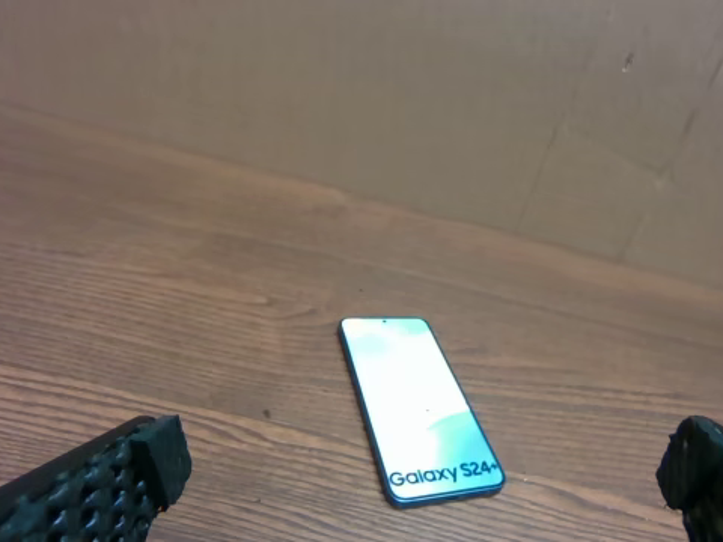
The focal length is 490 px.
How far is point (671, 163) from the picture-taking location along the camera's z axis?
21.73 inches

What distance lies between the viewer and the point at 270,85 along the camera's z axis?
0.571 meters

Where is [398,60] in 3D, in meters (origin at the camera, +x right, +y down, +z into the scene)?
(0.042, -0.233, 0.540)

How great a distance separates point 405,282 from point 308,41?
29.3 centimetres

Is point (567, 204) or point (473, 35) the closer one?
point (473, 35)

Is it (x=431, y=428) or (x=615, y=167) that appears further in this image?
(x=615, y=167)

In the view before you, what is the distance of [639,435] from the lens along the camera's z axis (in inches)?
13.69

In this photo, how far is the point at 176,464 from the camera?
0.096m

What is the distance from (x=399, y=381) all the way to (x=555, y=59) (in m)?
0.403

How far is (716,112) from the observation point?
51.9 cm

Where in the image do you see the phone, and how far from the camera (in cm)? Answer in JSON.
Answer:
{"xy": [420, 407], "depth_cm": 32.1}

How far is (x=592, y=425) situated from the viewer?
348 millimetres

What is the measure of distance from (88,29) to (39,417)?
471 millimetres

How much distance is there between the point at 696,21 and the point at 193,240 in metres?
0.556

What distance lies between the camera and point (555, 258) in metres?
0.579

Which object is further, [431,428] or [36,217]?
[36,217]

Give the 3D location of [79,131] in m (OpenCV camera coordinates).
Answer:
(-0.327, -0.163, 0.600)

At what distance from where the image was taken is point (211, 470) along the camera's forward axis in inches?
10.53
